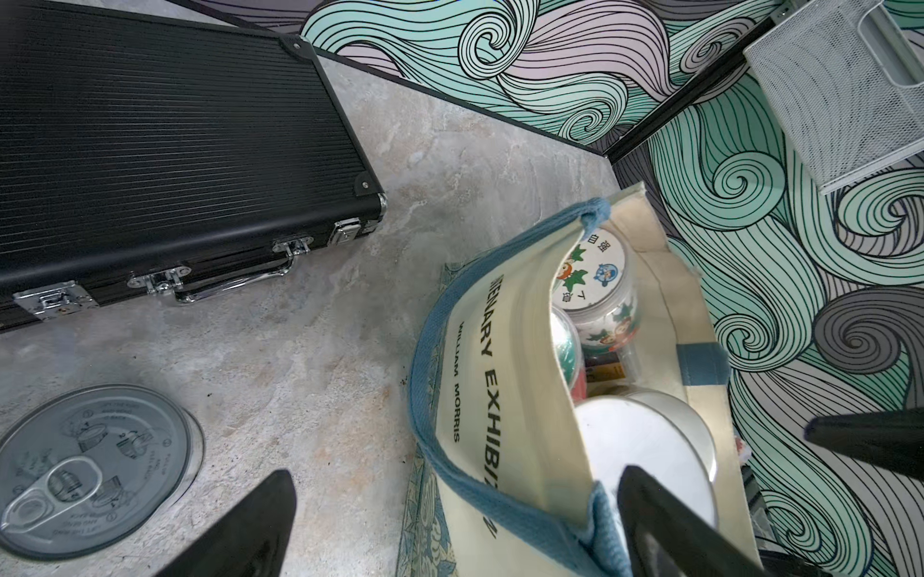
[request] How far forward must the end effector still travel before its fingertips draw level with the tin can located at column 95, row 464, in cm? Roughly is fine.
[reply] 5 cm
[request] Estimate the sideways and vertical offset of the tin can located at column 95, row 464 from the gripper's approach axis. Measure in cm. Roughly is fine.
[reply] Left 18 cm and down 5 cm
